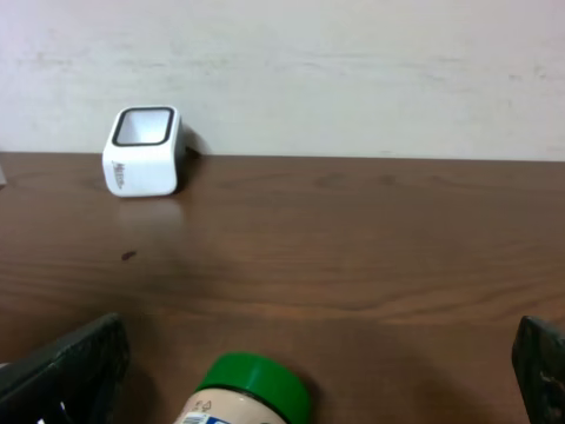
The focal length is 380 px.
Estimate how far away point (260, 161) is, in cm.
60.3
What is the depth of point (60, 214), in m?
0.461
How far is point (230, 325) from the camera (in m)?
0.317
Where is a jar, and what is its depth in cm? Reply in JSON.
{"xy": [251, 392], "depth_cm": 19.5}
